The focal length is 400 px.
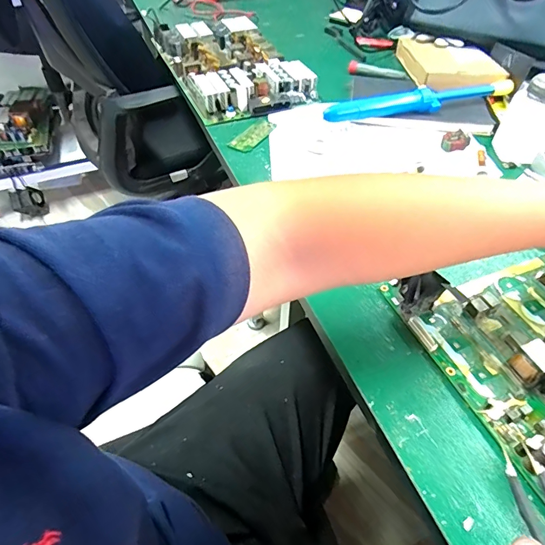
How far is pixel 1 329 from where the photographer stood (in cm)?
15.9

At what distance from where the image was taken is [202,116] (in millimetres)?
620

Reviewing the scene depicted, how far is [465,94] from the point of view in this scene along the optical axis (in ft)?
2.104

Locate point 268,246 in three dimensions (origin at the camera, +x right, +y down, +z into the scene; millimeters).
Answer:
(-2, -15, 235)

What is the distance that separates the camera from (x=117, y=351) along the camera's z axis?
19.5 centimetres

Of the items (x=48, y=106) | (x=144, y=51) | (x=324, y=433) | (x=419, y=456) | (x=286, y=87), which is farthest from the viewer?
(x=48, y=106)

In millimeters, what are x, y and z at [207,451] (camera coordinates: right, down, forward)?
(-77, 212, 476)

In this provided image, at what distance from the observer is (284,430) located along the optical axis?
0.514 metres

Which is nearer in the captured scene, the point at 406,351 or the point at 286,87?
the point at 406,351

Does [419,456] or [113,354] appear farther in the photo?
[419,456]

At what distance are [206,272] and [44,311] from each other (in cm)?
7.3

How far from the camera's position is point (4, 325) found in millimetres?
159

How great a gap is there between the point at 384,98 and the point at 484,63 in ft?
0.895

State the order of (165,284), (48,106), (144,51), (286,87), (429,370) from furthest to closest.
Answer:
(48,106) > (144,51) > (286,87) > (429,370) > (165,284)

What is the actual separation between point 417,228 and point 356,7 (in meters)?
0.939

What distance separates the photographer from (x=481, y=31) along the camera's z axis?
71.0 cm

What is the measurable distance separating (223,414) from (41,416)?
0.347 metres

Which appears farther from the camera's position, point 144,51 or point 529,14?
point 144,51

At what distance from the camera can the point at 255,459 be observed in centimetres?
47.9

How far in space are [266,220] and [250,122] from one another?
43.3 centimetres

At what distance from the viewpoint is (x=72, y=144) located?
5.588ft

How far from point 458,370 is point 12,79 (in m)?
2.566

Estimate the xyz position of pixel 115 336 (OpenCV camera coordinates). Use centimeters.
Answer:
(-7.3, 3.0, 18.7)
